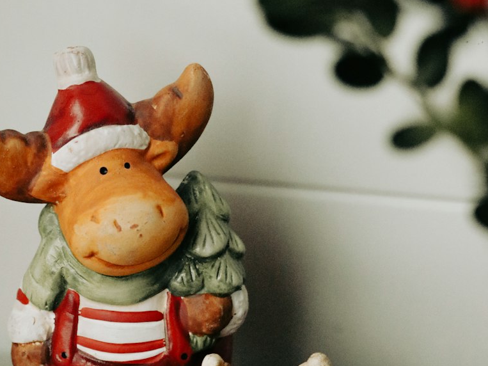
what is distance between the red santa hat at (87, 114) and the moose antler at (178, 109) Around 3.0 centimetres.
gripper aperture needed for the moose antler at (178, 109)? Around 1.9 centimetres.
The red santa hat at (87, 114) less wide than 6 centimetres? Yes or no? Yes.
